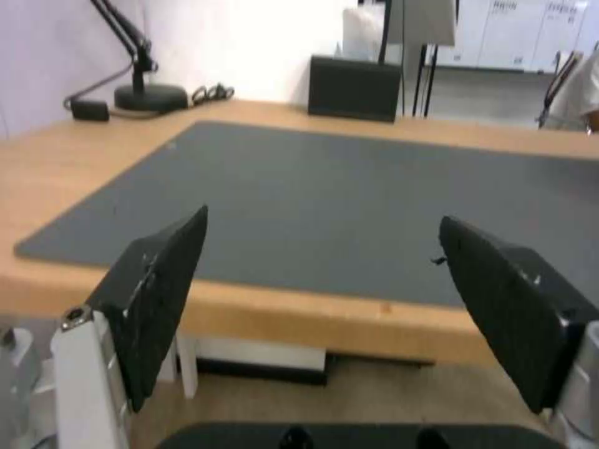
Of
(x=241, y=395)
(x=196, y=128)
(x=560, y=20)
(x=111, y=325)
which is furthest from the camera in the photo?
(x=560, y=20)

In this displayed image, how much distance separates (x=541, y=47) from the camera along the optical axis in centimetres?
255.1

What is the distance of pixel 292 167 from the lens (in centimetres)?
41.0

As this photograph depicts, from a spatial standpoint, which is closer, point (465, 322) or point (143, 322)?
point (143, 322)

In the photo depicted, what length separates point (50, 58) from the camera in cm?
75.1

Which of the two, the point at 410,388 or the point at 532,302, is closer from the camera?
the point at 532,302

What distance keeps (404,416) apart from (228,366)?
0.641 meters

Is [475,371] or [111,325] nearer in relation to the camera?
[111,325]

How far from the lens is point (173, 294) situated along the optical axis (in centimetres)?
10.1

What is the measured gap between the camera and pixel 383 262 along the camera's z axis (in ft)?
0.829

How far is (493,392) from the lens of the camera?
113.2 cm

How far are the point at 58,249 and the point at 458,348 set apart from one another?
0.994 ft

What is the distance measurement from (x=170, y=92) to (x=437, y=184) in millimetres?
554

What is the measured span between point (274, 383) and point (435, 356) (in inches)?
39.06

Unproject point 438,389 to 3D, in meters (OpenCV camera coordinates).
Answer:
(0.524, 0.461, 1.128)

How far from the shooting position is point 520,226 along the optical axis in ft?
1.042

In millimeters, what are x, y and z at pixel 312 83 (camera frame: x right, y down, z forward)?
(31, -241, 681)

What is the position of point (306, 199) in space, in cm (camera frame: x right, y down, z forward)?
(0.8, -2.2, 33.5)

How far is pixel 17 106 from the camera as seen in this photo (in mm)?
761

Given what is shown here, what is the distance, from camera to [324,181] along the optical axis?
37.7 cm

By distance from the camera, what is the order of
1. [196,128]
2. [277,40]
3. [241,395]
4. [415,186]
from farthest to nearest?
[241,395] → [277,40] → [196,128] → [415,186]

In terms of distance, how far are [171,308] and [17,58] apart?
95.4cm

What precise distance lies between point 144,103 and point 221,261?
0.490 metres
